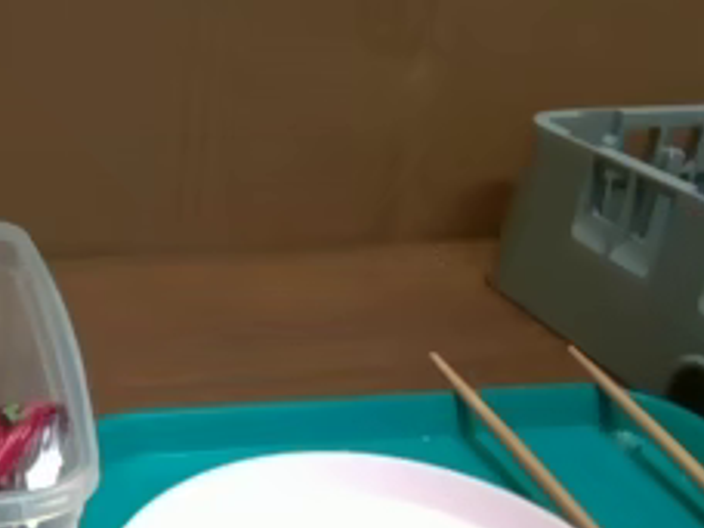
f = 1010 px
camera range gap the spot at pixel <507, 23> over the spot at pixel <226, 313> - 10 cm.
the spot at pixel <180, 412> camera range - 43 cm.
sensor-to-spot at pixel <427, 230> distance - 70 cm.
